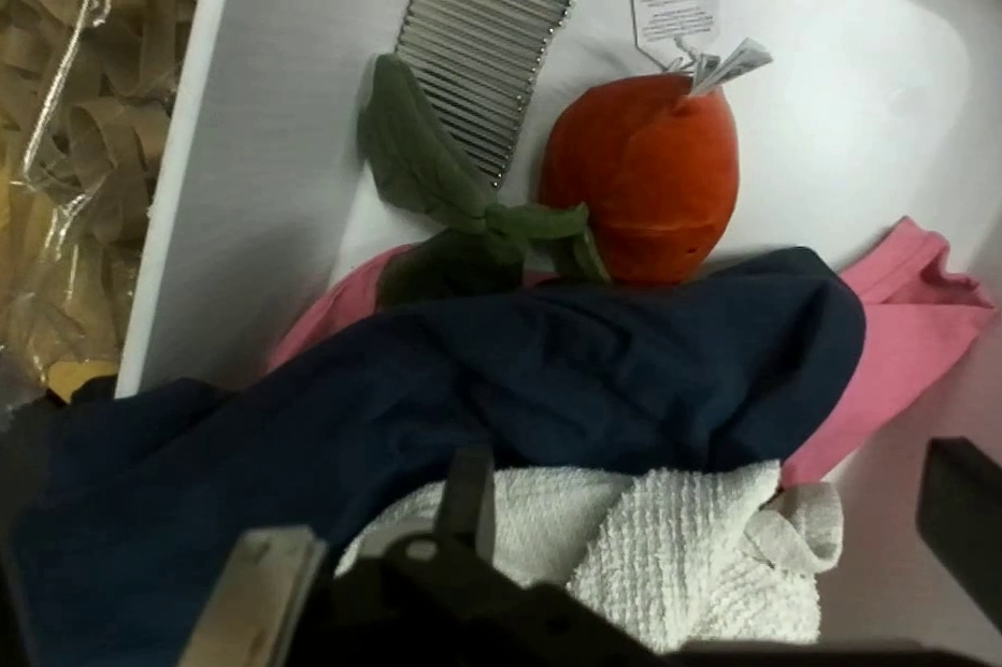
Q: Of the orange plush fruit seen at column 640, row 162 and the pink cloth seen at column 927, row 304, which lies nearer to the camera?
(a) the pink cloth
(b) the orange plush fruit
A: b
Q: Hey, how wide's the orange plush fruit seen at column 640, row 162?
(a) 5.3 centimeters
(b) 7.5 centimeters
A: b
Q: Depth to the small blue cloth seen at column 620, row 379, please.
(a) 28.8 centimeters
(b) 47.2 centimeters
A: a
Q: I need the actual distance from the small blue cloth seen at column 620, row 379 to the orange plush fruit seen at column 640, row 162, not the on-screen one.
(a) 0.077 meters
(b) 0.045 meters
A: a
